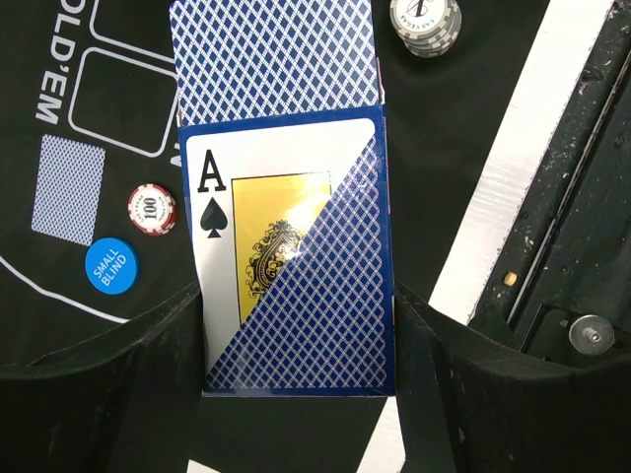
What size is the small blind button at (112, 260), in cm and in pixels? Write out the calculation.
Physical span ≈ 5.1 cm
Edge pixels: (112, 237), (112, 295)
Span in the image = 295 - 237 = 58 px
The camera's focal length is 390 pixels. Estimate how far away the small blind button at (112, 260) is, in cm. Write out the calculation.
Distance = focal length · physical span / span in the image = 390 · 5.1 / 58 = 34.3 cm
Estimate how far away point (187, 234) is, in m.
0.328
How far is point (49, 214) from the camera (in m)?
0.347
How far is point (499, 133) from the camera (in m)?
0.282
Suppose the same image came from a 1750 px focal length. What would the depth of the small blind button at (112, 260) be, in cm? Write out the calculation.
Distance = focal length · physical span / span in the image = 1750 · 5.1 / 58 = 153.9 cm
